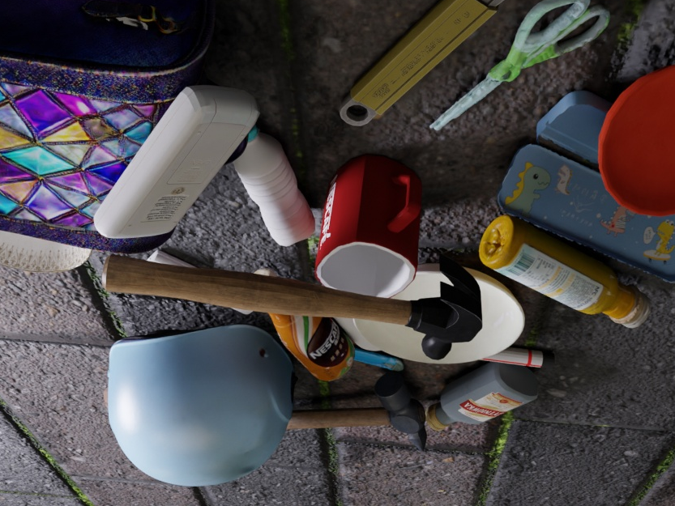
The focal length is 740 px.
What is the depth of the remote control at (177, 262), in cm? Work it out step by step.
Opposite edges: (151, 254), (252, 311)
Physical span across the view ≈ 12.8 cm
Apparent span = √((252 − 151)² + (311 − 254)²) = 116 px
Depth = focal length × physical span / apparent span = 740 × 12.8 / 116 = 81.7 cm
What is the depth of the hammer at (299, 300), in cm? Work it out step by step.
Opposite edges: (105, 288), (479, 296)
Physical span across the view ≈ 30.6 cm
Apparent span = √((479 − 105)² + (296 − 288)²) = 374 px
Depth = focal length × physical span / apparent span = 740 × 30.6 / 374 = 60.5 cm
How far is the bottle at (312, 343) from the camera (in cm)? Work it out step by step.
Opposite edges: (269, 313), (336, 379)
Physical span across the view ≈ 10.4 cm
Apparent span = √((336 − 269)² + (379 − 313)²) = 94 px
Depth = focal length × physical span / apparent span = 740 × 10.4 / 94 = 81.9 cm
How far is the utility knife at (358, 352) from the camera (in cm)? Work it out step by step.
Opposite edges: (283, 343), (403, 362)
Physical span across the view ≈ 14.8 cm
Apparent span = √((403 − 283)² + (362 − 343)²) = 121 px
Depth = focal length × physical span / apparent span = 740 × 14.8 / 121 = 90.5 cm
